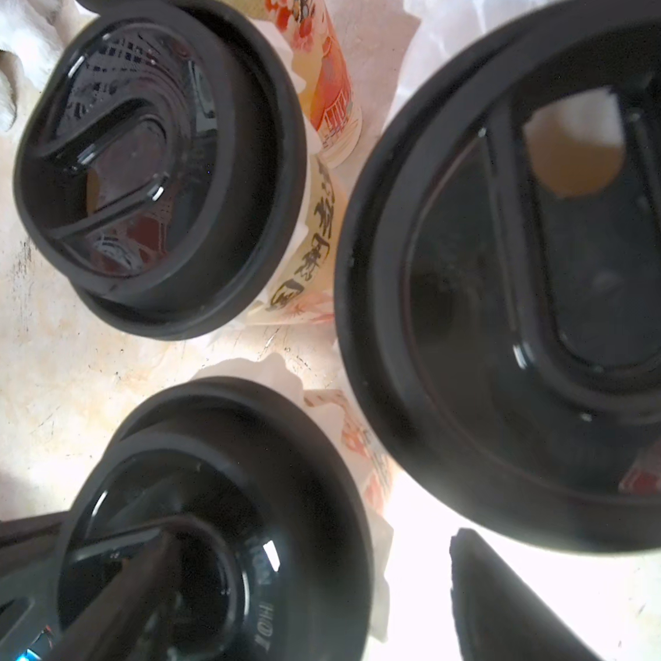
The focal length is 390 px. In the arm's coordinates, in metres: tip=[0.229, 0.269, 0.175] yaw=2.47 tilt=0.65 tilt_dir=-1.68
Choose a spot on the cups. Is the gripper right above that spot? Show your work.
Cups: at (317, 242)
Where the gripper would land: (313, 566)
Gap right in the picture ≈ -0.012 m
Gap up in the picture ≈ 0.085 m
Picture right, in the arm's axes = (cos(yaw), sin(yaw)) = (cos(2.47), sin(2.47)) = (-0.783, 0.622)
Picture up, in the arm's axes = (-sin(yaw), cos(yaw)) = (-0.622, -0.783)
Move = gap right × picture right + gap up × picture up = -0.012 × (-0.783, 0.622) + 0.085 × (-0.622, -0.783) = (-0.043, -0.074) m
Goal = tip + move = (0.229, 0.269) + (-0.043, -0.074) = (0.186, 0.195) m
Length of the move = √((-0.043)² + (-0.074)²) = 0.086 m
Lined up (within 0.02 m)? 0.086 ≥ 0.02, so no
